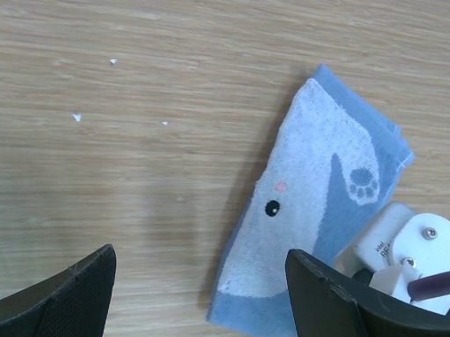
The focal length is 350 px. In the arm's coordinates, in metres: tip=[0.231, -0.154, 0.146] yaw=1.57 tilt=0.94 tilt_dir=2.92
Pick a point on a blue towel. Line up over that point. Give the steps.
Blue towel: pixel (339, 157)
Going straight down, the gripper lands at: (156, 241)
Gap right in the image ~ 0.158 m
Gap up in the image ~ 0.073 m
Image right, in the arm's axes = (cos(yaw), sin(yaw)) = (cos(1.57), sin(1.57)) = (0.001, 1.000)
Image up, in the arm's axes = (-sin(yaw), cos(yaw)) = (-1.000, 0.001)
Move = gap right * image right + gap up * image up = 0.158 * (0.001, 1.000) + 0.073 * (-1.000, 0.001) = (-0.073, 0.158) m
Goal = tip + move = (0.231, -0.154) + (-0.073, 0.158) = (0.158, 0.004) m
Distance to move = sqrt((-0.073)**2 + 0.158**2) = 0.174 m
Lined up before moving (within 0.02 m)? 0.174 >= 0.02, so no
